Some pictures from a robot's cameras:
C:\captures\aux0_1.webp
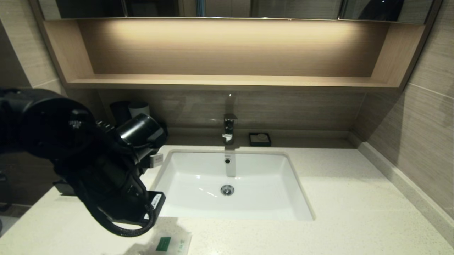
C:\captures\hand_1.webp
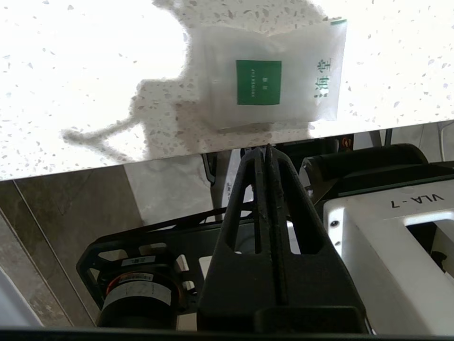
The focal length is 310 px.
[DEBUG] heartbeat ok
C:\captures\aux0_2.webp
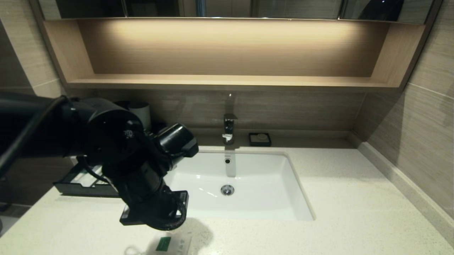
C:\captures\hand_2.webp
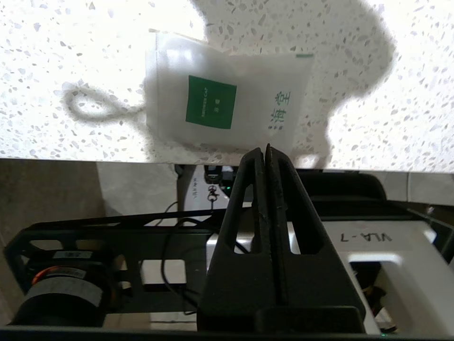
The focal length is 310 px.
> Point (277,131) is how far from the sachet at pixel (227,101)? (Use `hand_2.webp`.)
Roughly 3.8 cm in a straight line.
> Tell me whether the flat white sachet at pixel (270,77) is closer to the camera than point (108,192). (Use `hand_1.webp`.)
yes
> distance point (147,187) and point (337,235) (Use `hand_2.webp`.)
About 104.2 cm apart.
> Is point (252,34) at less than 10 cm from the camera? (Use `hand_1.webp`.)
no
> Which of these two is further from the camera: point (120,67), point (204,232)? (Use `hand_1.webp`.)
Probably point (204,232).
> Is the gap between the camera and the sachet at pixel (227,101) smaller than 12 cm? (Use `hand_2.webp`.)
no
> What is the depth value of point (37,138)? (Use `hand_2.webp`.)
I'd estimate 21.0 cm.
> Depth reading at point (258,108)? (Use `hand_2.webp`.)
Point (258,108) sits about 18.3 cm away.
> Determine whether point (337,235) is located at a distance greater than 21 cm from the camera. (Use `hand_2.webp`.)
yes
